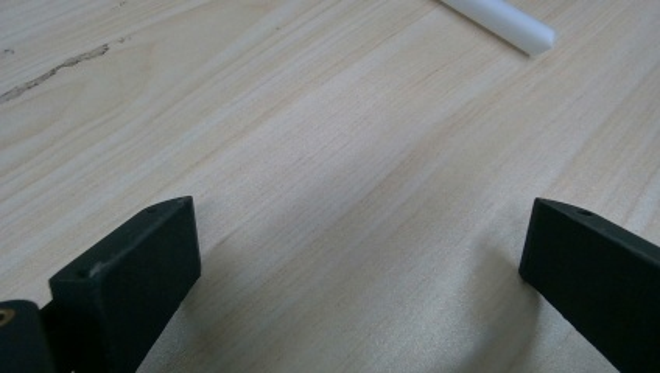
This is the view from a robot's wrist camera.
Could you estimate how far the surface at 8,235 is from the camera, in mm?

106 mm.

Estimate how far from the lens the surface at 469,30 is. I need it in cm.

Depth: 14.7 cm.

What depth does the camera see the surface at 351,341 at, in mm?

Close to 92 mm.

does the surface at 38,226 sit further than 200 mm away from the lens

No

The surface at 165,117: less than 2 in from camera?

No

